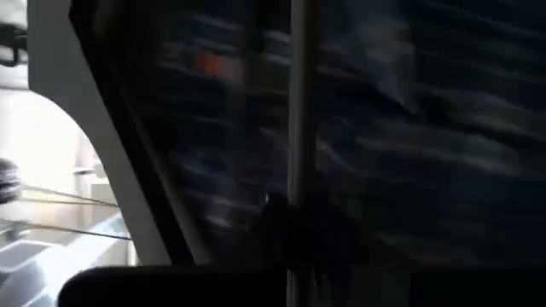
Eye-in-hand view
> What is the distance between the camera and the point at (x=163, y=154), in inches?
Approximately 9.6 inches.
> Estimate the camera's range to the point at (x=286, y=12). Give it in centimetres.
Approximately 21.6 centimetres.
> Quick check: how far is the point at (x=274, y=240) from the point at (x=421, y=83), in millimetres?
Approximately 202 millimetres.
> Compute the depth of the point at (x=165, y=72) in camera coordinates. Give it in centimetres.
Approximately 24.1 centimetres.
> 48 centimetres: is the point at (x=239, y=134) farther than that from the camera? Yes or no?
No.
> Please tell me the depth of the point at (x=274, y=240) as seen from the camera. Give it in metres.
Approximately 0.066 metres.
